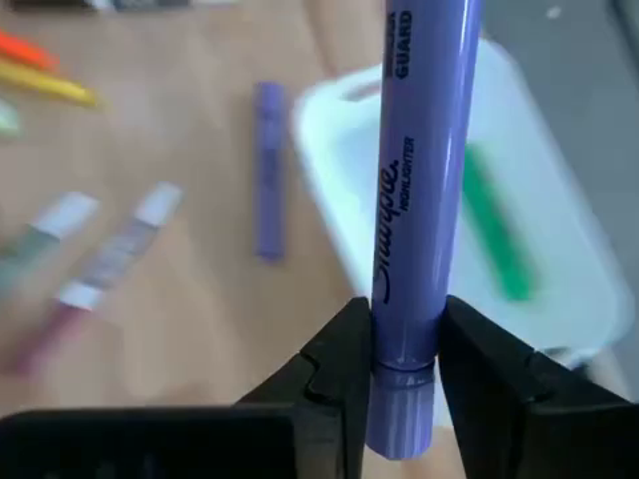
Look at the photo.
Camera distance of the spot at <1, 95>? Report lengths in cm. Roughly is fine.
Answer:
The distance between the lens and the spot at <1, 95> is 28 cm.
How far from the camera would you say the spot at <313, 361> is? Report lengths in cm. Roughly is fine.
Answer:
The range from the camera to the spot at <313, 361> is 7 cm.
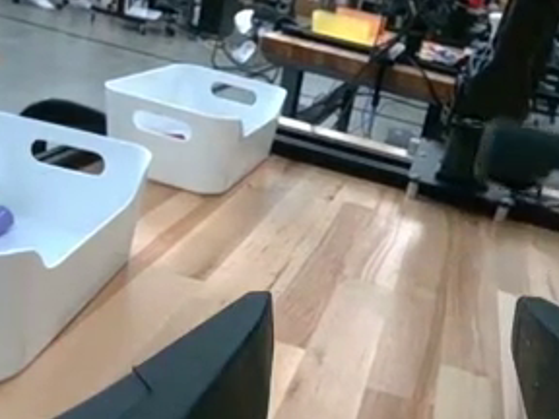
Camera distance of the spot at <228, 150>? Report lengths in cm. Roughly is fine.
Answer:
The distance between the lens and the spot at <228, 150> is 61 cm.
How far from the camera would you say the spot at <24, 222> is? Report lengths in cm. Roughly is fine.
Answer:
The range from the camera to the spot at <24, 222> is 49 cm.
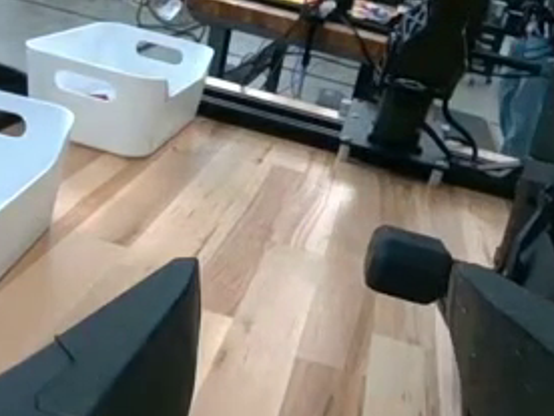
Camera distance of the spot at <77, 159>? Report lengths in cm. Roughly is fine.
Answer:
The distance between the lens and the spot at <77, 159> is 58 cm.
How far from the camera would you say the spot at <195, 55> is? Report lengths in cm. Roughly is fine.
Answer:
The range from the camera to the spot at <195, 55> is 75 cm.
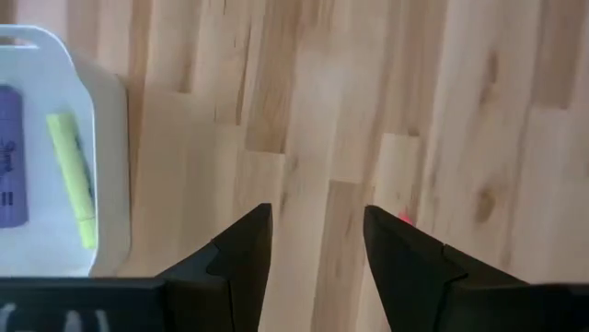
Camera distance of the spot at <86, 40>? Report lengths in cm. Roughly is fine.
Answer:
The distance between the lens and the spot at <86, 40> is 27 cm.
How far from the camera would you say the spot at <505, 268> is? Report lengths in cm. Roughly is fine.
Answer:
The range from the camera to the spot at <505, 268> is 29 cm.
